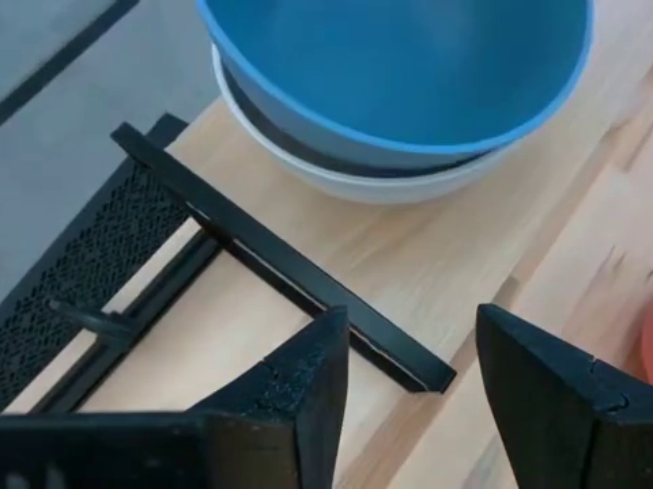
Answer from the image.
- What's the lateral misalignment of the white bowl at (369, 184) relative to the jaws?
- 1.2 cm to the left
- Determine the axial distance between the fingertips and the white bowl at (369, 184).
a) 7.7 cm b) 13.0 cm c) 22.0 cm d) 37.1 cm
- a
